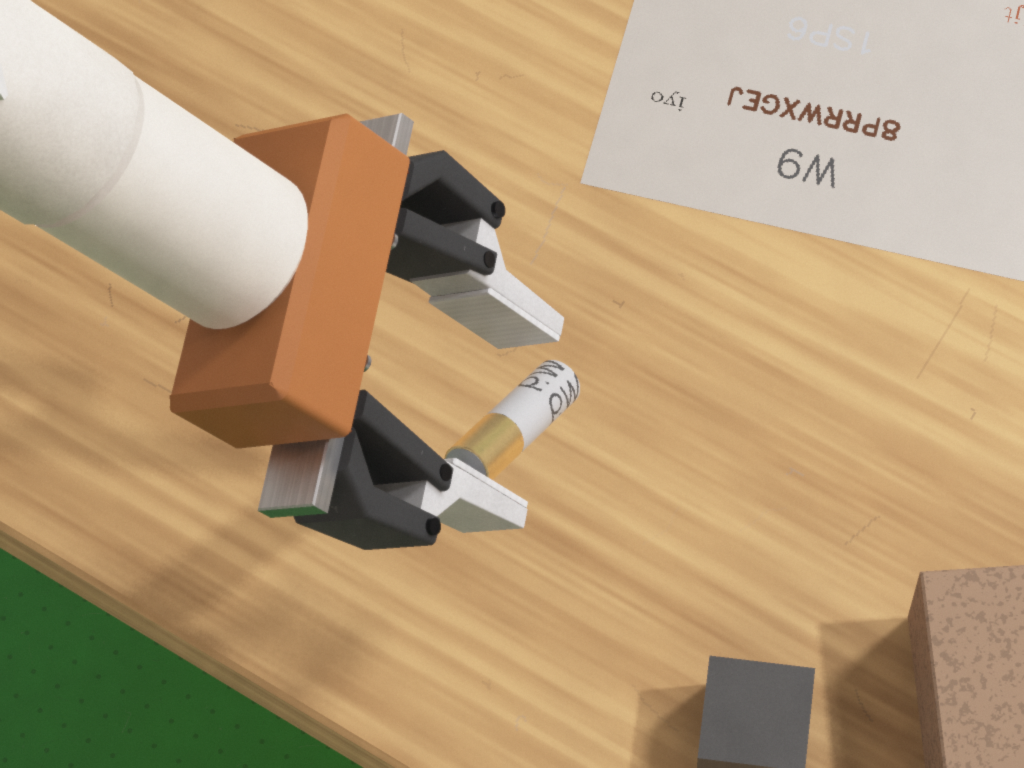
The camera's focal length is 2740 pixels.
Judging by eye, the battery @ (x=517, y=419) is 75 centimetres from the camera.
Between the battery @ (x=517, y=419) and the spot at pixel (x=859, y=644), the distance is 15 centimetres.
The spot at pixel (x=272, y=510) sits 69 centimetres from the camera.
